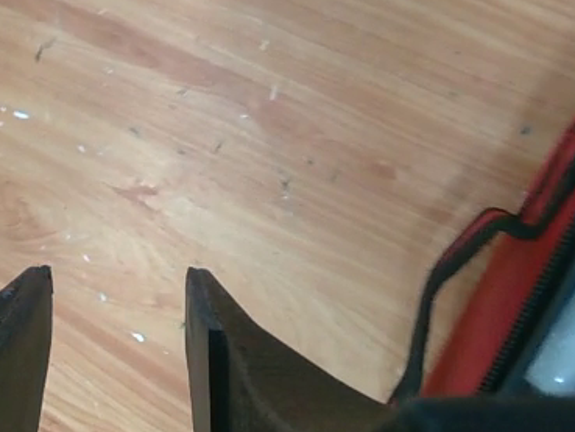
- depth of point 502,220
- 23.0 cm
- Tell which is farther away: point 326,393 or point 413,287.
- point 413,287
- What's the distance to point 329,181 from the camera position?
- 29.4 cm
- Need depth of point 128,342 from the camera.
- 32.6 cm
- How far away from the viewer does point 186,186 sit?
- 30.7 cm
